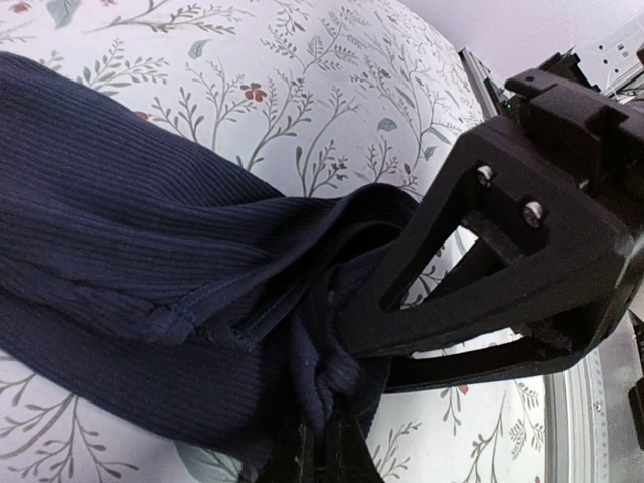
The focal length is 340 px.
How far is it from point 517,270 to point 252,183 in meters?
0.08

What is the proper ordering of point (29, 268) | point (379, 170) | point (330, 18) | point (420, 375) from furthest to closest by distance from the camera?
1. point (330, 18)
2. point (379, 170)
3. point (420, 375)
4. point (29, 268)

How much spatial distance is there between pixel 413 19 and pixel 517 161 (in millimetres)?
469

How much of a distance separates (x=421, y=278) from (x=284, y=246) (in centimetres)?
8.4

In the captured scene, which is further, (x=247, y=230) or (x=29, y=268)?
(x=247, y=230)

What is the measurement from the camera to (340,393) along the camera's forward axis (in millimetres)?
85

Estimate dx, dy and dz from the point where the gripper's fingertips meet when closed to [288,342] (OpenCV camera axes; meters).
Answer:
(-0.009, -0.021, 0.002)

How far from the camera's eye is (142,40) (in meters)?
0.13

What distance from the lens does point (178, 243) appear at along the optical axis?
3.30 inches

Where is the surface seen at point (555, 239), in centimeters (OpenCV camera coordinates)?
(5.5, 0.1, 6.6)

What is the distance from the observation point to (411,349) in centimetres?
8.6

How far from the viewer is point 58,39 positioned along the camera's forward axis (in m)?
0.11

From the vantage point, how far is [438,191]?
97mm

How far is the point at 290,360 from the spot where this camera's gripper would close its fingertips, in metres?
0.02

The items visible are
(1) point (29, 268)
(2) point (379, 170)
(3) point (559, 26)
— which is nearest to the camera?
(1) point (29, 268)

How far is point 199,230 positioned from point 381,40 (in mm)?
293

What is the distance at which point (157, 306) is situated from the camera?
76mm

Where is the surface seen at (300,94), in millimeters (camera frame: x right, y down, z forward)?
(-10, -78, 176)

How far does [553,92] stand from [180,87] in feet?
0.47

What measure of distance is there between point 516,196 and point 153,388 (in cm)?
10.6

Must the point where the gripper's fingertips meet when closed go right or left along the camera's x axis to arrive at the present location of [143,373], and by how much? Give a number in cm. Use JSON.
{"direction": "left", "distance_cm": 4.4}

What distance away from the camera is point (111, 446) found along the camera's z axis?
6.7cm

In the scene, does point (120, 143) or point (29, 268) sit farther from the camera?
point (120, 143)

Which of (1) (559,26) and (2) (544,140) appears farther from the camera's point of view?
(1) (559,26)

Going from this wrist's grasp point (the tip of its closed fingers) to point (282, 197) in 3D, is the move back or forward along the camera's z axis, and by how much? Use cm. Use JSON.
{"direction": "forward", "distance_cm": 1.9}

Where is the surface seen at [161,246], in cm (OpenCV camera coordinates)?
(-4.0, 0.2, 8.1)

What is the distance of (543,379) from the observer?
192 mm
